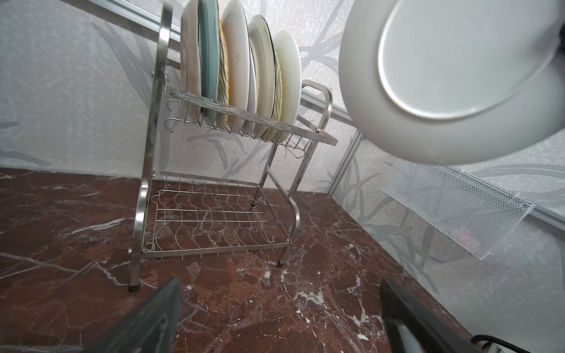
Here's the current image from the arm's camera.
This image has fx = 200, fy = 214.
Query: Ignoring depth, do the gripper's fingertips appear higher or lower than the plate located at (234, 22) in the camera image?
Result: lower
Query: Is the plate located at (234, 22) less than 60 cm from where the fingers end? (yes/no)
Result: yes
